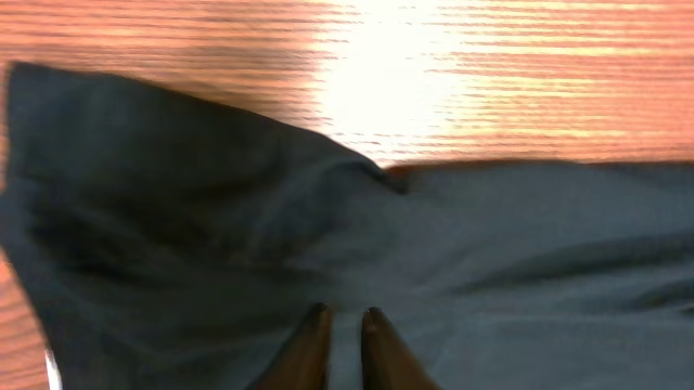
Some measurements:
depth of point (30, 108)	15.1 cm
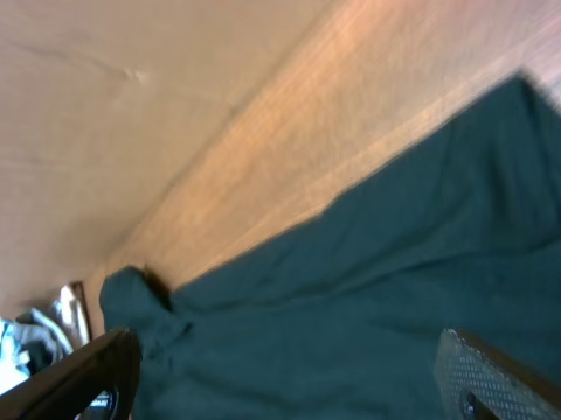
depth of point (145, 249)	56.2 cm
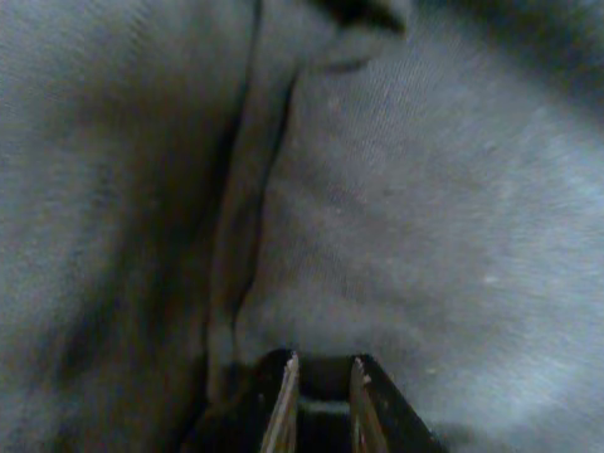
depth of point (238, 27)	9.1 cm
